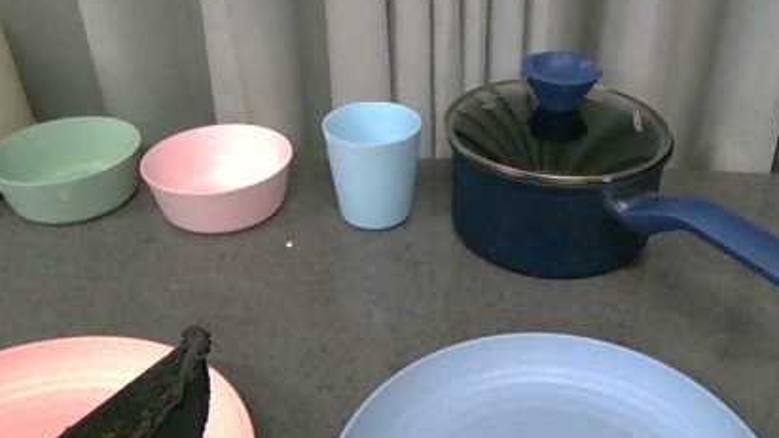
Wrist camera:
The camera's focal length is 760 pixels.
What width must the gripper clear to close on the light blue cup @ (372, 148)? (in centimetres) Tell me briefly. Something like 6.6 centimeters.
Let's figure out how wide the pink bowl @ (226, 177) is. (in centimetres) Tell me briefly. Around 11.3 centimeters across.
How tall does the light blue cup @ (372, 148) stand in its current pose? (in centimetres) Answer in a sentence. I'd say 8.2 centimeters.
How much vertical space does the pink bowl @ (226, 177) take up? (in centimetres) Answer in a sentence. I'd say 4.4 centimeters.
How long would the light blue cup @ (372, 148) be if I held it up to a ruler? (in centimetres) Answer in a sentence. It's 10.7 centimeters long.
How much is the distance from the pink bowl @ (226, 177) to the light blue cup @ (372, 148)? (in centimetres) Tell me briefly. About 17.9 centimeters.
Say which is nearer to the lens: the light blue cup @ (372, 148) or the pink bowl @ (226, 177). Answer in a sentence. That's the light blue cup.
